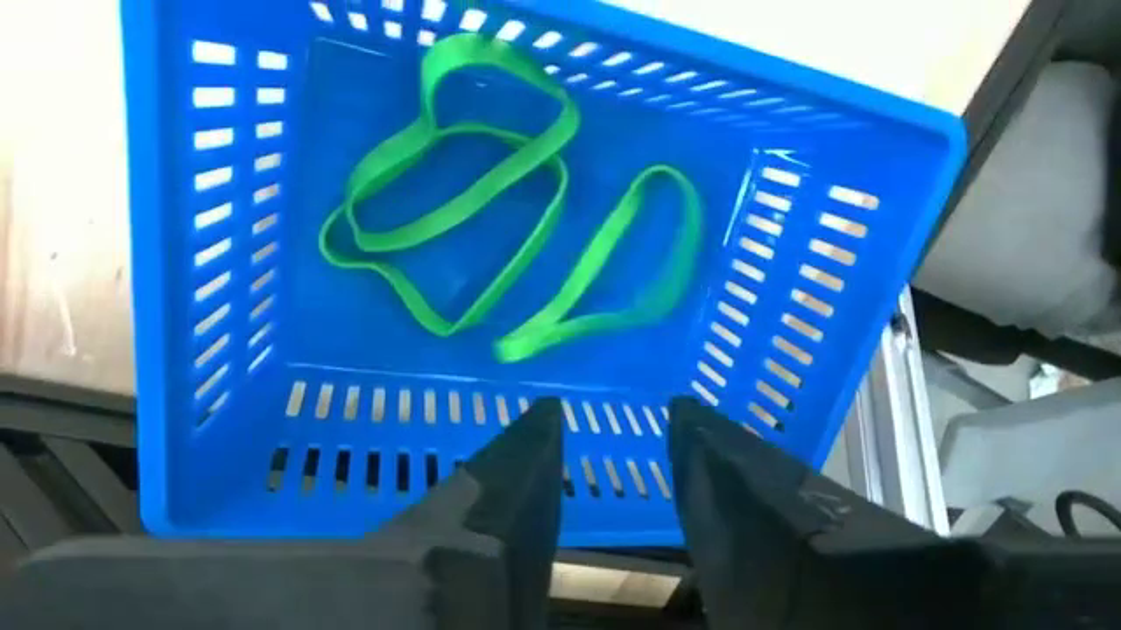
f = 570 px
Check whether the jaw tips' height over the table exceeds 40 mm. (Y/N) Y
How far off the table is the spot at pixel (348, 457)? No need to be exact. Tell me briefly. It's 28 mm up.
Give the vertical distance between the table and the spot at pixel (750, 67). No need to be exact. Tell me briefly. It's 59 mm up.
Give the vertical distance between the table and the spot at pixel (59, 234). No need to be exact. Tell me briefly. It's 0 mm up.
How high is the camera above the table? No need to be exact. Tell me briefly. It's 156 mm up.
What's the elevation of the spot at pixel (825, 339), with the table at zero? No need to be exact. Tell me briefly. Its height is 46 mm.
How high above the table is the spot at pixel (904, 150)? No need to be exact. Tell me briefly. Its height is 50 mm.
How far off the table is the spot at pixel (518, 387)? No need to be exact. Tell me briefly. It's 0 mm up.
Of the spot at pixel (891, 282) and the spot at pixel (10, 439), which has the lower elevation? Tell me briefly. It's the spot at pixel (10, 439).
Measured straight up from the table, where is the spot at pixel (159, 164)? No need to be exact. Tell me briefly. Its height is 57 mm.
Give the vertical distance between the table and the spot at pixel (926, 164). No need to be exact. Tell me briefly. Its height is 55 mm.
